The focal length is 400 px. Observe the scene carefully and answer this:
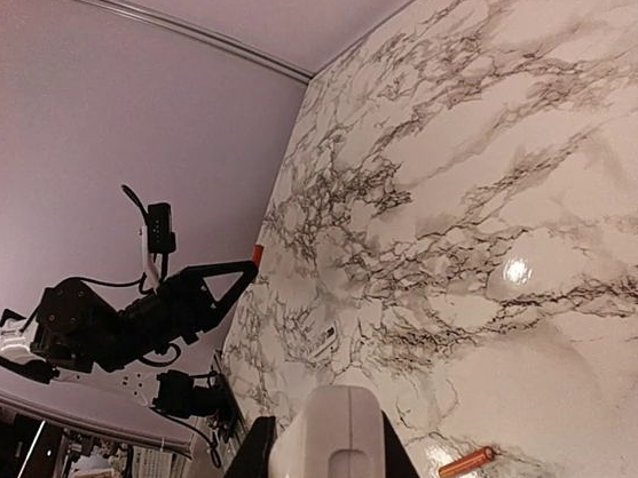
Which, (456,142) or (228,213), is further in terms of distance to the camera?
(228,213)

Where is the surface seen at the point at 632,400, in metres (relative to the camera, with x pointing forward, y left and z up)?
(0.142, -0.157, -0.081)

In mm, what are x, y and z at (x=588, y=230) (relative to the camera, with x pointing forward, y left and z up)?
(198, -160, 4)

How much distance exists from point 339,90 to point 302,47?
0.226 meters

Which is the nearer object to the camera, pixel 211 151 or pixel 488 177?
pixel 488 177

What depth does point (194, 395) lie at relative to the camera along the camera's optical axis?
2.289 feet

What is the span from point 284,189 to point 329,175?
0.224m

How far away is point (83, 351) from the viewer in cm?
34.2

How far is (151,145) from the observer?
84.7 centimetres

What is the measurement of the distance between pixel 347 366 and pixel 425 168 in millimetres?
215

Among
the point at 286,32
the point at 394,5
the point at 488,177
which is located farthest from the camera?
the point at 286,32

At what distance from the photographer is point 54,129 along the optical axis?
0.760 m

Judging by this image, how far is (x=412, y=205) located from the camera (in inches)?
14.91

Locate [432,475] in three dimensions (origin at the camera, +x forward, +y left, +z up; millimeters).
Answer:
(243, -83, -171)

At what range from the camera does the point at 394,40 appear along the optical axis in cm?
52.9

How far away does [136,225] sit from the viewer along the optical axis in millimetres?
843

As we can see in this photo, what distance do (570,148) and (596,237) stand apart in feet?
0.220

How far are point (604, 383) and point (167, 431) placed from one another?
1008 mm

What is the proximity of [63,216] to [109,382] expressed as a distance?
0.418 metres

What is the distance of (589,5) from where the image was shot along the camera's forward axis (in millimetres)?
217

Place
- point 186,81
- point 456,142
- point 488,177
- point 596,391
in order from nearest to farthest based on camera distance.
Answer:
point 596,391 < point 488,177 < point 456,142 < point 186,81

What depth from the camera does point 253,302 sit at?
770 mm

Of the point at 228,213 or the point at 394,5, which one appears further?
the point at 228,213
